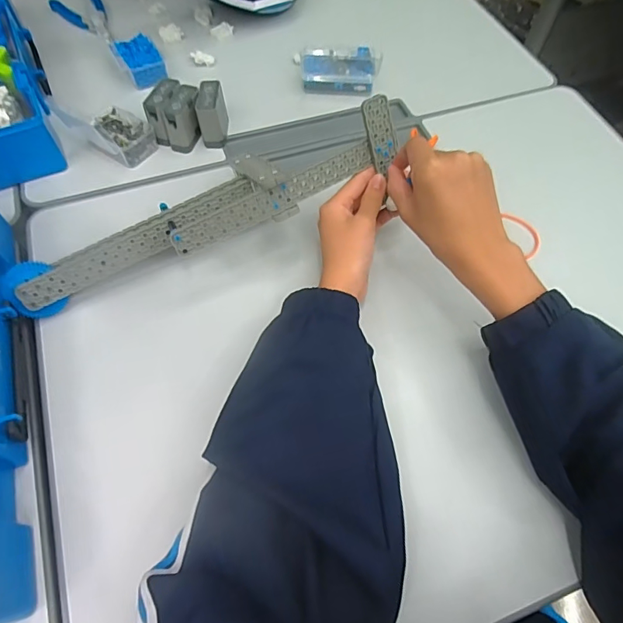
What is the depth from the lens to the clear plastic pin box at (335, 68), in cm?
59.4
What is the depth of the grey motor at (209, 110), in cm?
52.9
